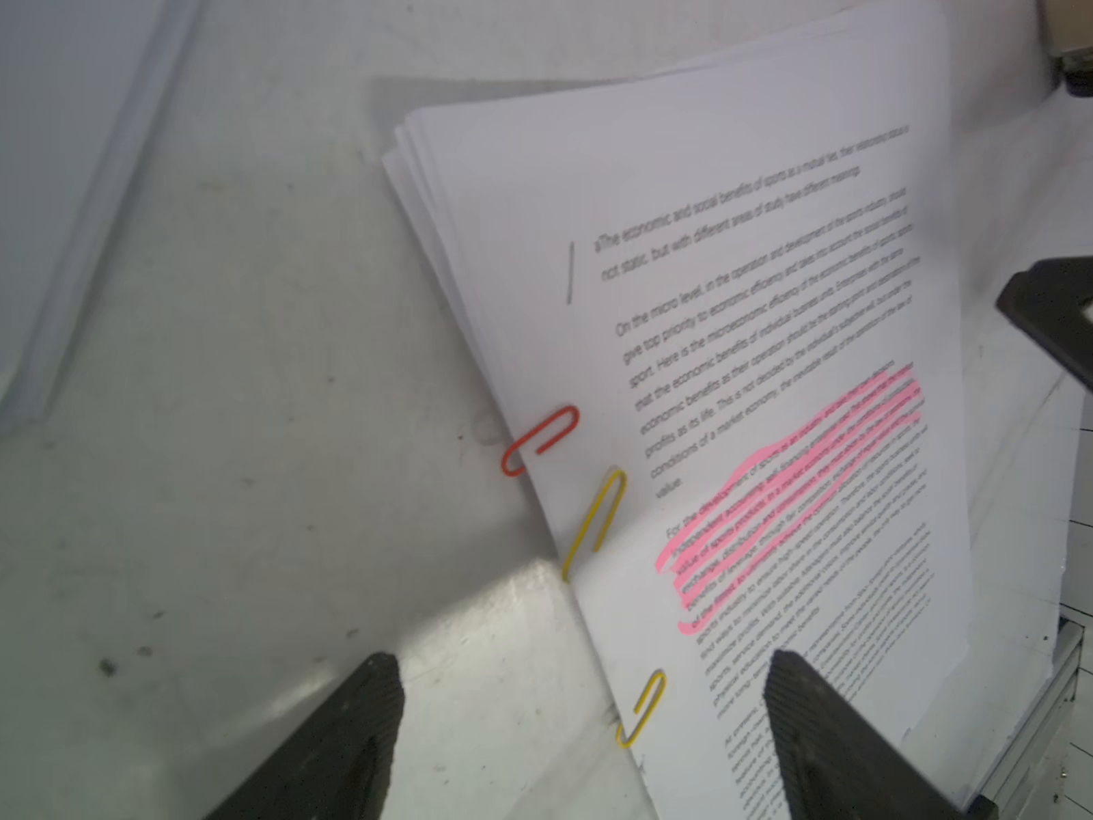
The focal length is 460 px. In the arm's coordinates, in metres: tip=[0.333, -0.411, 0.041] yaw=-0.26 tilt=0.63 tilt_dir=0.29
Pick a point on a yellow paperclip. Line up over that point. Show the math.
Yellow paperclip: at (596, 521)
Spot straight below the gripper: (524, 620)
Error right in the picture ≈ 0.021 m
Error up in the picture ≈ 0.020 m
Picture right, in the arm's axes = (cos(yaw), sin(yaw)) = (cos(-0.26), sin(-0.26)) = (0.966, -0.257)
Picture up, in the arm's axes = (-sin(yaw), cos(yaw)) = (0.257, 0.966)
Move = error right · picture right + error up · picture up = 0.021 · (0.966, -0.257) + 0.020 · (0.257, 0.966) = (0.025, 0.014) m
Goal = tip + move = (0.333, -0.411) + (0.025, 0.014) = (0.358, -0.397) m
Length of the move = √(0.025² + 0.014²) = 0.029 m
Lined up to begin with (within 0.02 m)? 0.029 ≥ 0.02, so no
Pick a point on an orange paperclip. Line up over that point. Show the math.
Orange paperclip: at (540, 439)
Spot straight below the gripper: (524, 620)
Error right in the picture ≈ 0.004 m
Error up in the picture ≈ 0.043 m
Picture right, in the arm's axes = (cos(yaw), sin(yaw)) = (cos(-0.26), sin(-0.26)) = (0.966, -0.257)
Picture up, in the arm's axes = (-sin(yaw), cos(yaw)) = (0.257, 0.966)
Move = error right · picture right + error up · picture up = 0.004 · (0.966, -0.257) + 0.043 · (0.257, 0.966) = (0.015, 0.041) m
Goal = tip + move = (0.333, -0.411) + (0.015, 0.041) = (0.348, -0.370) m
Length of the move = √(0.015² + 0.041²) = 0.044 m
Lined up to begin with (within 0.02 m)? 0.044 ≥ 0.02, so no
